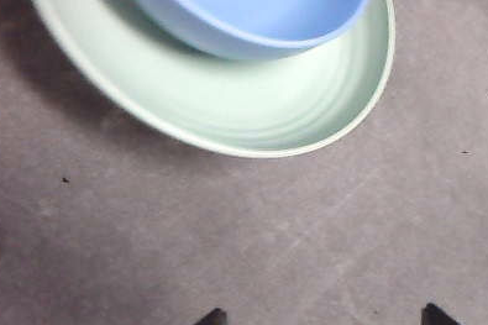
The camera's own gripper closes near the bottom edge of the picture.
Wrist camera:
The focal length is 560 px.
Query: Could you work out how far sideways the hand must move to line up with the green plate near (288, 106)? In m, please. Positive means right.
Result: -0.027
